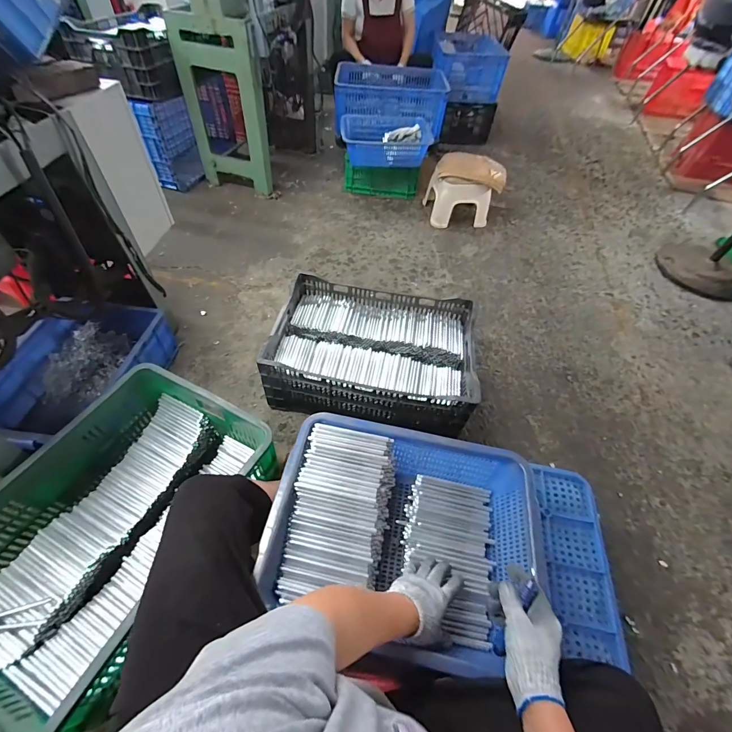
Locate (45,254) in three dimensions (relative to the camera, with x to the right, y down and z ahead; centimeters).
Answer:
(-93.8, -32.3, 97.6)

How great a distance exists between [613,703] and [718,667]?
0.70 meters

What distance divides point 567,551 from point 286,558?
0.56 meters

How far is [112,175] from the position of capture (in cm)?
96.8

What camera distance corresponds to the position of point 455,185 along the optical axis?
5.839 ft

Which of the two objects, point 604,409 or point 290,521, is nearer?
point 290,521

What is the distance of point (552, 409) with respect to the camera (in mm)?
1232

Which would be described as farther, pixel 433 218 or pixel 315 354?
pixel 433 218

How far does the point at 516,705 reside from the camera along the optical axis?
0.41 m

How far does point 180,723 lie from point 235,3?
2.21m

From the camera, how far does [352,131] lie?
2006 millimetres

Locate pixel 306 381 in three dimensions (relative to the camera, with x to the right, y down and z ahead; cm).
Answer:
(-17.3, 4.4, 98.0)

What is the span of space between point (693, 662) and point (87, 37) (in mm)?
3000

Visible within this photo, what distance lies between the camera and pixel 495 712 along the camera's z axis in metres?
0.42

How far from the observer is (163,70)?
1.63 metres

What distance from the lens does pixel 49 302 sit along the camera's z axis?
99.1 centimetres

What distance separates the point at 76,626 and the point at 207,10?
2180mm

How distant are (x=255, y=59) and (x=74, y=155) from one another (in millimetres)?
1153

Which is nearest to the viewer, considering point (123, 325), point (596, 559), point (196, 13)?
point (596, 559)

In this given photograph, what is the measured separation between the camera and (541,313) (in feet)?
5.02

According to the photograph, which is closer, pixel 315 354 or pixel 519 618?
pixel 519 618

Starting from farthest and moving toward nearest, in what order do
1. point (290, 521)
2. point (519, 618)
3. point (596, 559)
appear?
point (596, 559) → point (290, 521) → point (519, 618)

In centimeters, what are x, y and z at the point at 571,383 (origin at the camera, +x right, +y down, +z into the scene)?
(75.0, 6.6, 131.3)
